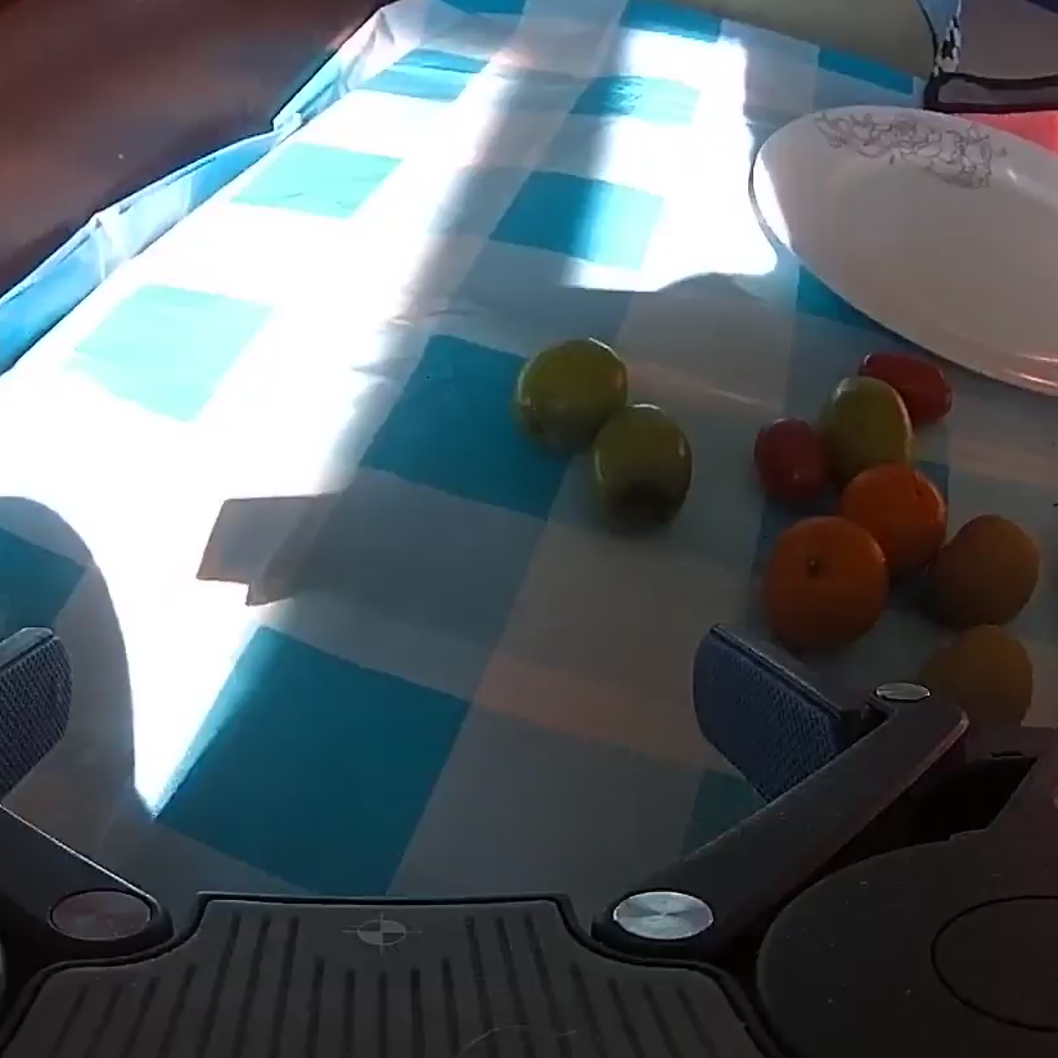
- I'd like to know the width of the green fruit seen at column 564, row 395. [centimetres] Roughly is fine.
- 3 cm
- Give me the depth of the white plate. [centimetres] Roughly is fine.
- 34 cm
